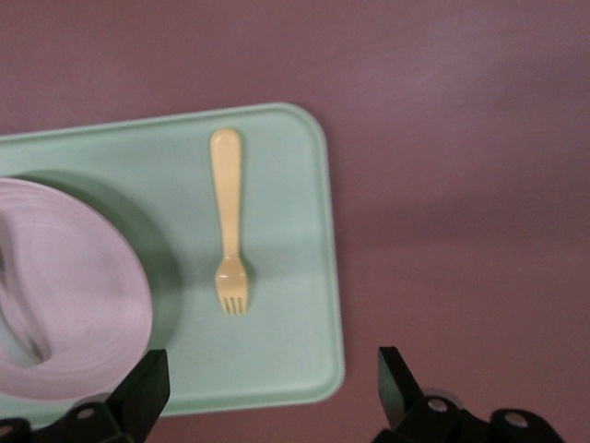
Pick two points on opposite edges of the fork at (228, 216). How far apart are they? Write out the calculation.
Real size ≈ 15.8 cm
Opposite edges: (225, 128), (233, 313)
Apparent size = √((233 - 225)² + (313 - 128)²) = 185 px
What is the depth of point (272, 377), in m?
0.336
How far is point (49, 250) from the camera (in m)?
0.297
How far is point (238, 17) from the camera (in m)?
0.250
